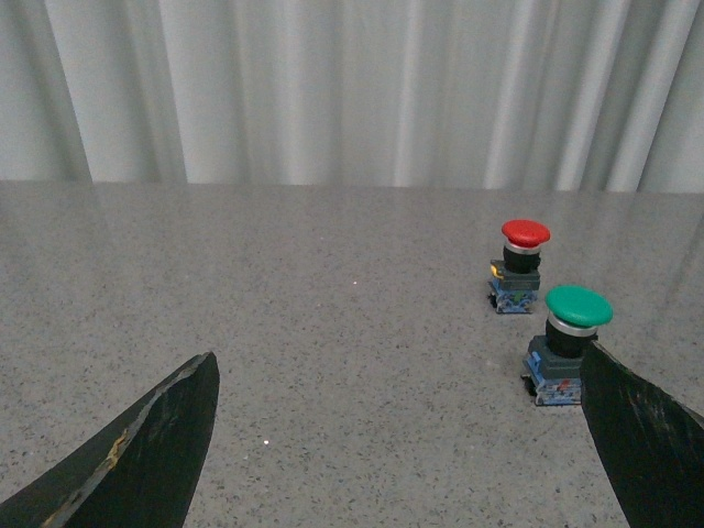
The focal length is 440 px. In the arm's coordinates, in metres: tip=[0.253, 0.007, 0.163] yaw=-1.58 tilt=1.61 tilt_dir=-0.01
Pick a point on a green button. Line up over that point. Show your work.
Green button: pixel (580, 307)
Where the gripper would land: below the image
Offset right in the image ≈ 0.133 m
Offset up in the image ≈ 0.146 m
Image right, in the arm's axes = (cos(yaw), sin(yaw)) = (cos(-1.58), sin(-1.58)) = (-0.009, -1.000)
Image up, in the arm's axes = (-sin(yaw), cos(yaw)) = (1.000, -0.009)
Move = offset right × image right + offset up × image up = 0.133 × (-0.009, -1.000) + 0.146 × (1.000, -0.009) = (0.145, -0.134) m
Goal = tip + move = (0.253, 0.007) + (0.145, -0.134) = (0.398, -0.127) m
Distance to move = √(0.145² + (-0.134)²) = 0.197 m
Lined up before the move (within 0.02 m)? 0.197 ≥ 0.02, so no
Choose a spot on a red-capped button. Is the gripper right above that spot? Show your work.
Red-capped button: pixel (524, 233)
Where the gripper would land: below the image
Offset right in the image ≈ 0.133 m
Offset up in the image ≈ 0.248 m
Image right, in the arm's axes = (cos(yaw), sin(yaw)) = (cos(-1.58), sin(-1.58)) = (-0.009, -1.000)
Image up, in the arm's axes = (-sin(yaw), cos(yaw)) = (1.000, -0.009)
Move = offset right × image right + offset up × image up = 0.133 × (-0.009, -1.000) + 0.248 × (1.000, -0.009) = (0.247, -0.135) m
Goal = tip + move = (0.253, 0.007) + (0.247, -0.135) = (0.500, -0.128) m
Distance to move = √(0.247² + (-0.135)²) = 0.281 m
Lined up (within 0.02 m)? 0.281 ≥ 0.02, so no
